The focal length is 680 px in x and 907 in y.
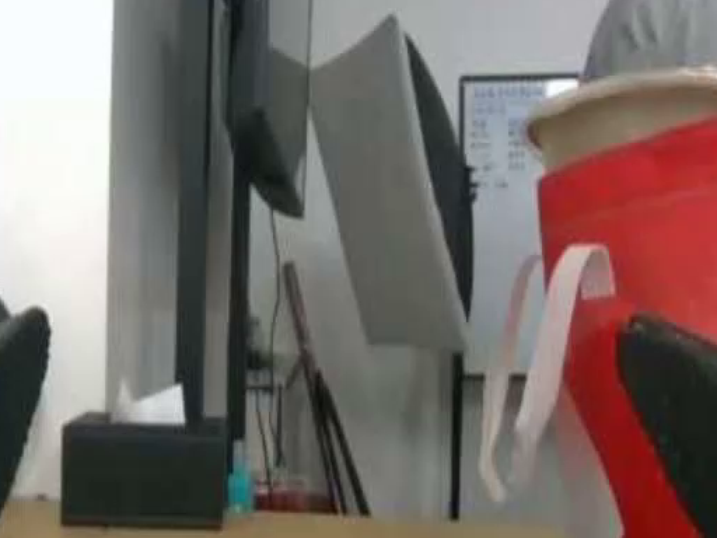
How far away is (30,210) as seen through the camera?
0.922m

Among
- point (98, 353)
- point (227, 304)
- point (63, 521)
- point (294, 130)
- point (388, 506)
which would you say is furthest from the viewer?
point (388, 506)

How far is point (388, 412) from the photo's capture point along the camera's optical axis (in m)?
3.250

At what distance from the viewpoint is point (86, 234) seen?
923 mm

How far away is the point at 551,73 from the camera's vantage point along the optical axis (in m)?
3.001

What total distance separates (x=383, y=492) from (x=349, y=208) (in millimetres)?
1449

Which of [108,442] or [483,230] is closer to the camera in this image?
[108,442]

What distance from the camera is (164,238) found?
3.889 feet

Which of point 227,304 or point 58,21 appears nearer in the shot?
point 58,21

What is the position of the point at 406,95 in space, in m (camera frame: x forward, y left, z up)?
(1.818, -0.115, 0.331)

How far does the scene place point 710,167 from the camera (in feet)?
1.200

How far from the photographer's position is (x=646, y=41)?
1197 mm

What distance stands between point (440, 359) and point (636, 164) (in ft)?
9.435

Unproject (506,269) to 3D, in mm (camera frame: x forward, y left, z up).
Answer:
(2898, -589, -8)

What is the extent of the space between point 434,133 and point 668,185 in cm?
158.5

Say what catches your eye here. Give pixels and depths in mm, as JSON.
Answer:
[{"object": "bowl", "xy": [678, 95], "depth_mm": 372}]

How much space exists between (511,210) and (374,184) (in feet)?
3.431

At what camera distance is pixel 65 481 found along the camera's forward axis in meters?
0.793
